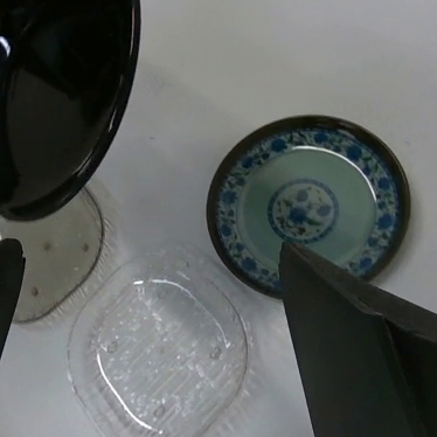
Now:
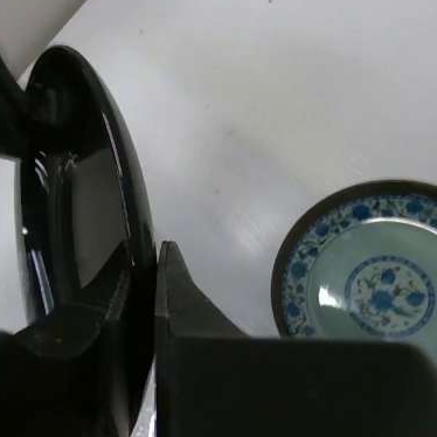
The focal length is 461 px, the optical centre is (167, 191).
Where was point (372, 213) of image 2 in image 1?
[287, 145]
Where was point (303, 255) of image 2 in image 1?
[232, 185]
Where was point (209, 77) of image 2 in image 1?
hidden
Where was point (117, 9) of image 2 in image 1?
out of view
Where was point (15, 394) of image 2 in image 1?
on the gripper
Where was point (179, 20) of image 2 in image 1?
out of view
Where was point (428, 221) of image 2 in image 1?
[331, 148]
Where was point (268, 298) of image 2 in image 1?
[204, 224]
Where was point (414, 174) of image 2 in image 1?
[319, 111]
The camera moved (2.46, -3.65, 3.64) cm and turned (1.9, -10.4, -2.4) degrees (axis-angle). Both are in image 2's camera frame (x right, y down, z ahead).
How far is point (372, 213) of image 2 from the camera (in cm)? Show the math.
In image 1: (287, 145)
Lens distortion: small
Corrected for the turn = (287, 145) rotated by (-1.9, 10.4, 2.4) degrees = (383, 165)
Parallax in y = 165 − 213 = -48 px
Pixels from centre = 165 − 191 = -26 px
Depth = (focal length × move down − pixels from centre × move ahead) / parallax = (461 × (-3.65) − (-26) × 3.64) / (-48) = (-1682.65 − (-94.64)) / (-48) = -1588.01 / (-48) = 33.1 cm
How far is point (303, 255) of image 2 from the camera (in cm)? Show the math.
In image 1: (232, 185)
Lens distortion: small
Corrected for the turn = (232, 185) rotated by (-1.9, 10.4, 2.4) degrees = (320, 205)
Parallax in y = 205 − 255 = -50 px
Pixels from centre = 205 − 191 = 14 px
Depth = (focal length × move down − pixels from centre × move ahead) / parallax = (461 × (-3.65) − 14 × 3.64) / (-50) = (-1682.65 − 50.96) / (-50) = -1733.61 / (-50) = 34.7 cm
